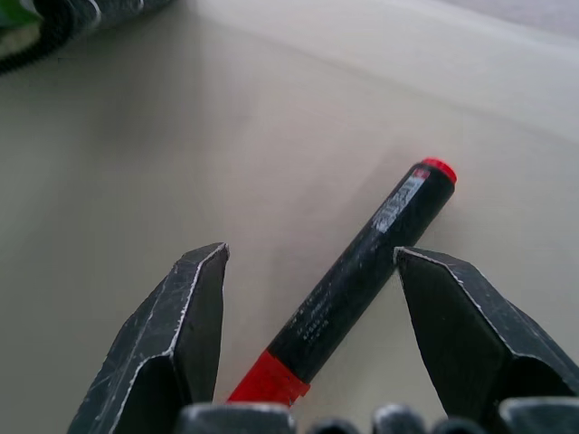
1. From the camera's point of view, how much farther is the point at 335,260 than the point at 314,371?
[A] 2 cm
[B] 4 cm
[A] 2 cm
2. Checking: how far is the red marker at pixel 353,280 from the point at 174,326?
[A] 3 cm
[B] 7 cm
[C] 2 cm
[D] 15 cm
[B] 7 cm
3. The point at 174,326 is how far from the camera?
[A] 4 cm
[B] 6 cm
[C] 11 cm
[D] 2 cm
[B] 6 cm
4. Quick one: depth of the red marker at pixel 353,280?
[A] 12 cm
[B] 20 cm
[A] 12 cm
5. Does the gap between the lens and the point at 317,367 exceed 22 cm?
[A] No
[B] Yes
[A] No
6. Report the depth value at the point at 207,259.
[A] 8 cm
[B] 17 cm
[A] 8 cm
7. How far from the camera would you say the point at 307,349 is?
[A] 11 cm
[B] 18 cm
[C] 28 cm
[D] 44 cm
[A] 11 cm
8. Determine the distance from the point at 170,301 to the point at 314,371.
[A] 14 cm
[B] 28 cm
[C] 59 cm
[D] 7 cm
[D] 7 cm
